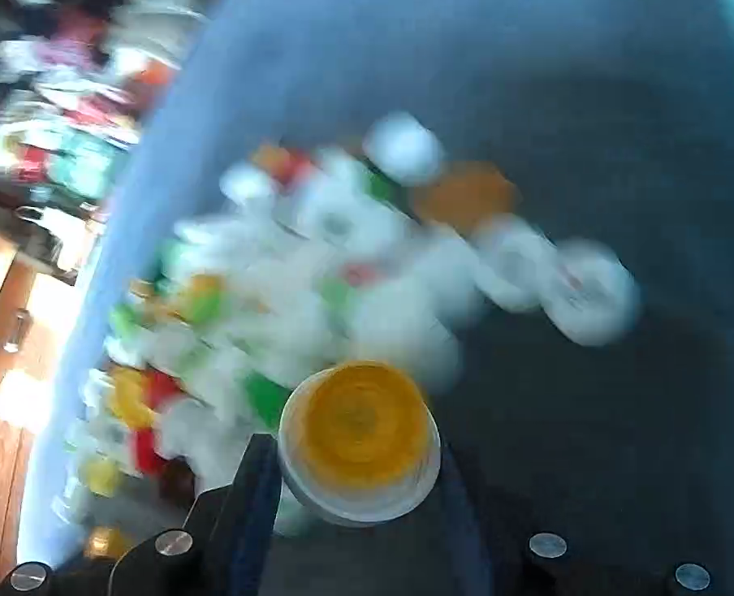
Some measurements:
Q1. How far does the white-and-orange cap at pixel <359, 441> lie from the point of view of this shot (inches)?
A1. 4.3 in, roughly.

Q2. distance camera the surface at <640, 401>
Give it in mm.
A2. Around 125 mm.

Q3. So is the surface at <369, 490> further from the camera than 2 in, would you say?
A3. yep

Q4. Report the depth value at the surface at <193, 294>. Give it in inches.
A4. Approximately 10.3 in.

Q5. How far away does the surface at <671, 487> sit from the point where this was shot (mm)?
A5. Depth: 109 mm.

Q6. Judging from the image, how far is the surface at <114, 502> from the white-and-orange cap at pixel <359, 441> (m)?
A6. That's roughly 0.275 m.

